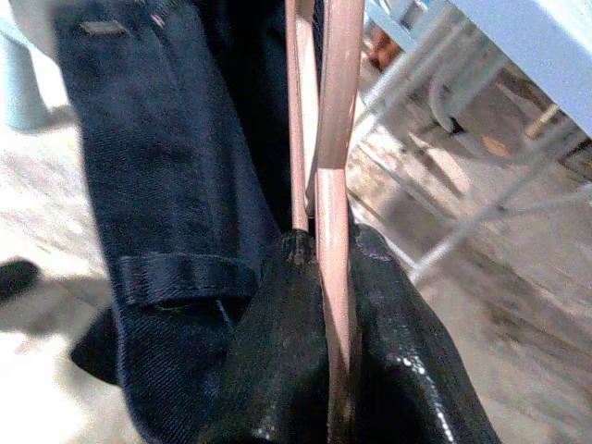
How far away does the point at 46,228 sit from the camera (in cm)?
74.3

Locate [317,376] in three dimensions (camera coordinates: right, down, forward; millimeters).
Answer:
(3, 24, 57)

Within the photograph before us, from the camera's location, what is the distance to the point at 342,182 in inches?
3.06

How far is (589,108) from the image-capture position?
0.293 metres

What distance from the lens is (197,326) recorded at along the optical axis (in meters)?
0.099

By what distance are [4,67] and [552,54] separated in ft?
2.942

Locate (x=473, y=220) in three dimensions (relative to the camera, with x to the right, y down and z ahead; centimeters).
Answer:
(40.6, 0.6, 85.8)

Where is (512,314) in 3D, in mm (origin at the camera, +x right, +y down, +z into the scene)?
(692, 310, 1189)

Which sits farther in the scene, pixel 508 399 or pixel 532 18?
pixel 508 399

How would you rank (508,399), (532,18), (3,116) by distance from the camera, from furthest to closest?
(508,399) > (3,116) > (532,18)

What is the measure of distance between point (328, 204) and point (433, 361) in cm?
3.4

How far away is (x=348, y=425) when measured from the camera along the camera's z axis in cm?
6.6

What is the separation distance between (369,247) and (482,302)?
1250 mm

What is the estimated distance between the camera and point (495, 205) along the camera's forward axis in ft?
2.750

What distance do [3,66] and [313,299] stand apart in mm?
924

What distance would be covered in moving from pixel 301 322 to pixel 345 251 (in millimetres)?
19

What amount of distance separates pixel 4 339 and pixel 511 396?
1203 millimetres

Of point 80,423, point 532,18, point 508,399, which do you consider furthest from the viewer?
point 508,399

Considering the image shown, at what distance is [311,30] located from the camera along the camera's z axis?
0.410ft

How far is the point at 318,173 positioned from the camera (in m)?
0.078

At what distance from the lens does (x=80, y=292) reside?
715 mm

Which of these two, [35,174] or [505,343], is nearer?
[35,174]

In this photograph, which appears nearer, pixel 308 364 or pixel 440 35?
pixel 308 364
